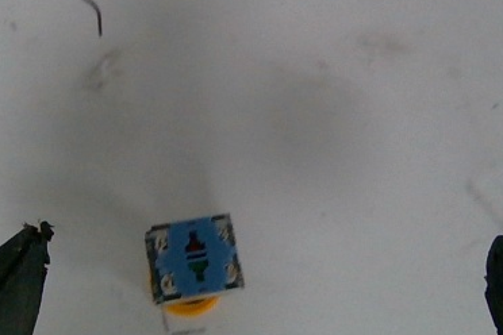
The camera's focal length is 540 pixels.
Operator: Which way is the yellow button at 196,265, left or right of the gripper jaws? Reply in plain English.
Robot: Going by the photo, left.
Operator: Is the gripper going to be short of the yellow button at 196,265 even after moving 20 cm in the direction it points?
Robot: No
